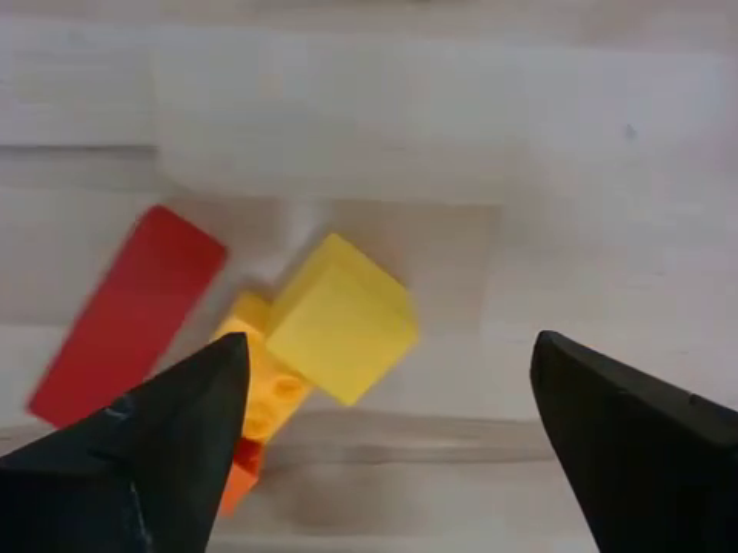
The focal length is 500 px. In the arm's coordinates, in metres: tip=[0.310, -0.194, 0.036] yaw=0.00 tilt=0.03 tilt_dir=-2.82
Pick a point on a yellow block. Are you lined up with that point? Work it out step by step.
Yellow block: at (280, 390)
Going straight down, the gripper lands at: (397, 321)
Error right in the picture ≈ -0.032 m
Error up in the picture ≈ -0.027 m
Picture right, in the arm's axes = (cos(yaw), sin(yaw)) = (cos(0.00), sin(0.00)) = (1.000, 0.000)
Picture up, in the arm's axes = (-sin(yaw), cos(yaw)) = (0.000, 1.000)
Move = error right · picture right + error up · picture up = -0.032 · (1.000, 0.000) + (-0.027) · (0.000, 1.000) = (-0.032, -0.027) m
New position = tip + move = (0.310, -0.194) + (-0.032, -0.027) = (0.278, -0.221) m
Length of the move = √((-0.032)² + (-0.027)²) = 0.042 m
Lined up (within 0.02 m)? 0.042 ≥ 0.02, so no
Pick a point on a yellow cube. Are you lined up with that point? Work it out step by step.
Yellow cube: at (342, 323)
Going straight down, the gripper lands at: (397, 321)
Error right in the picture ≈ -0.014 m
Error up in the picture ≈ -0.001 m
Picture right, in the arm's axes = (cos(yaw), sin(yaw)) = (cos(0.00), sin(0.00)) = (1.000, 0.000)
Picture up, in the arm's axes = (-sin(yaw), cos(yaw)) = (0.000, 1.000)
Move = error right · picture right + error up · picture up = -0.014 · (1.000, 0.000) + (-0.001) · (0.000, 1.000) = (-0.014, -0.001) m
New position = tip + move = (0.310, -0.194) + (-0.014, -0.001) = (0.296, -0.195) m
Length of the move = √((-0.014)² + (-0.001)²) = 0.014 m
Lined up (within 0.02 m)? 0.014 < 0.02, so yes
